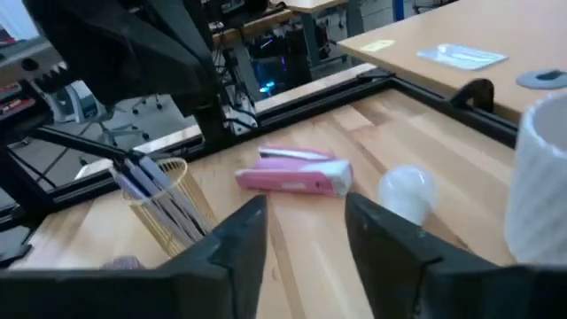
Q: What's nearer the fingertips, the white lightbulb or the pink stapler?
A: The white lightbulb
